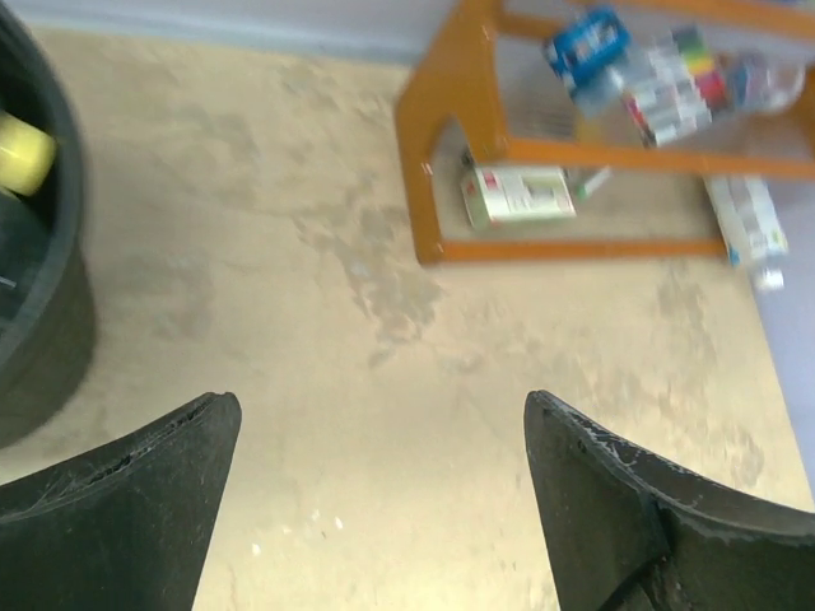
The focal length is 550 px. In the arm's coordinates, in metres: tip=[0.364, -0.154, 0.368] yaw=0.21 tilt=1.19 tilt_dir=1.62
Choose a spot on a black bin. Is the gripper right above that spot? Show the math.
Black bin: pixel (22, 368)
Going straight down, the gripper lands at: (236, 459)
Offset right in the image ≈ -0.106 m
Offset up in the image ≈ 0.019 m
Image right, in the arm's axes = (cos(yaw), sin(yaw)) = (cos(0.21), sin(0.21)) = (0.978, 0.208)
Image up, in the arm's axes = (-sin(yaw), cos(yaw)) = (-0.208, 0.978)
Move = offset right × image right + offset up × image up = -0.106 × (0.978, 0.208) + 0.019 × (-0.208, 0.978) = (-0.108, -0.003) m
Goal = tip + move = (0.364, -0.154) + (-0.108, -0.003) = (0.256, -0.157) m
Distance to move = √((-0.108)² + (-0.003)²) = 0.108 m
Lined up (within 0.02 m)? 0.108 ≥ 0.02, so no
